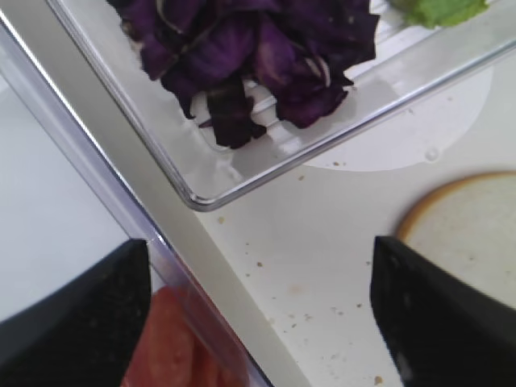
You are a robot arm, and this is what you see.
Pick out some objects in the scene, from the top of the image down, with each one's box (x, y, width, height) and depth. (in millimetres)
- clear plastic tray: [48, 0, 468, 211], 173 mm
- purple cabbage: [107, 0, 272, 148], 151 mm
- round bread slice: [397, 173, 119, 135], 189 mm
- red tomato: [127, 287, 68, 100], 162 mm

